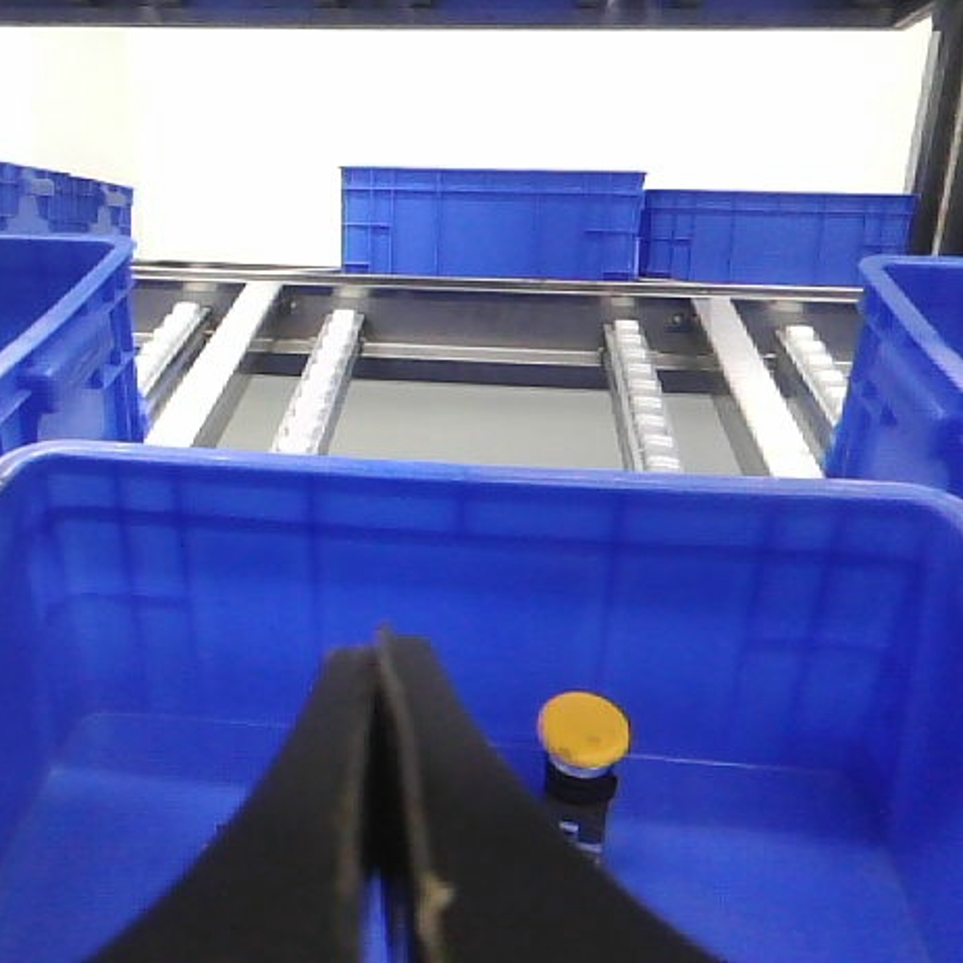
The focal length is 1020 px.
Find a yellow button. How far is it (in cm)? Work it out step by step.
Location: (583, 729)
Opposite edges: (539, 730), (629, 730)
Span in pixels = 629 - 539 = 90 px
Real span ~ 3.7 cm
Distance = focal length * real span / span in pixels = 1020 * 3.7 / 90 = 41.9 cm
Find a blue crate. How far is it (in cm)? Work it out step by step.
Location: (431, 223)
Opposite edges: (345, 220), (638, 226)
Span in pixels = sqrt((638 - 345)**2 + (226 - 220)**2) = 293 px
Real span ~ 41.3 cm
Distance = focal length * real span / span in pixels = 1020 * 41.3 / 293 = 143.8 cm
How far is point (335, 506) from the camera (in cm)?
47.1
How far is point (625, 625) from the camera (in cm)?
48.3
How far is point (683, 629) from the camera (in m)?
0.480
